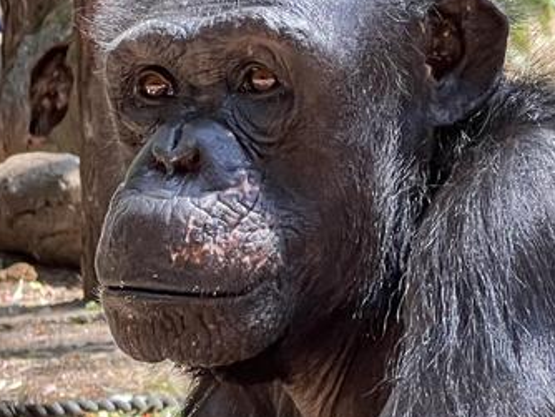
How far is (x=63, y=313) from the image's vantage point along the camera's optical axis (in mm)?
6767

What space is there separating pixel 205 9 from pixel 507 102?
1.75ft

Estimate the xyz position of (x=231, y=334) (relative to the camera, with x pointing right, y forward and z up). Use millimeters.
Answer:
(-71, 2860, -196)

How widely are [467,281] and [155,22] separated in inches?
27.3

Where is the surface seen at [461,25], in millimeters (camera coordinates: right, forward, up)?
(313, 3140, 311)

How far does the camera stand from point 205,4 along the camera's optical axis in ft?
10.1

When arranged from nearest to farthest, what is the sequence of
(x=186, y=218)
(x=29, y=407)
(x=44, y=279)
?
1. (x=186, y=218)
2. (x=29, y=407)
3. (x=44, y=279)

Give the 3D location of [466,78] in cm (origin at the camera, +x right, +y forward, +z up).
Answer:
(32, 314, 22)

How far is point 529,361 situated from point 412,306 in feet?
0.73

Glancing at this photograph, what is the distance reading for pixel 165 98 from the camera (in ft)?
10.0

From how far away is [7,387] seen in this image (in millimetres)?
5970

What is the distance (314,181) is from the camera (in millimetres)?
3028

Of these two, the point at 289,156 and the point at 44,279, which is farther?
the point at 44,279

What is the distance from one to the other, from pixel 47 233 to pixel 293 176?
4635mm

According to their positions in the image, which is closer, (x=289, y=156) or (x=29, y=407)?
(x=289, y=156)

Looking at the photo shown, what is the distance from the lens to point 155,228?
9.15ft

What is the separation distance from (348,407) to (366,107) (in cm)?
53

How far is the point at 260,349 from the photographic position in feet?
9.63

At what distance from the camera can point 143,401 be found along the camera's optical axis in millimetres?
5617

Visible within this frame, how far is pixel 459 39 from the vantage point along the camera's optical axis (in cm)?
315

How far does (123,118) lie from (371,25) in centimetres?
45

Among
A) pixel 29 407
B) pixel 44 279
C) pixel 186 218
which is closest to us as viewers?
pixel 186 218

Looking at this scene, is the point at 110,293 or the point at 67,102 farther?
the point at 67,102
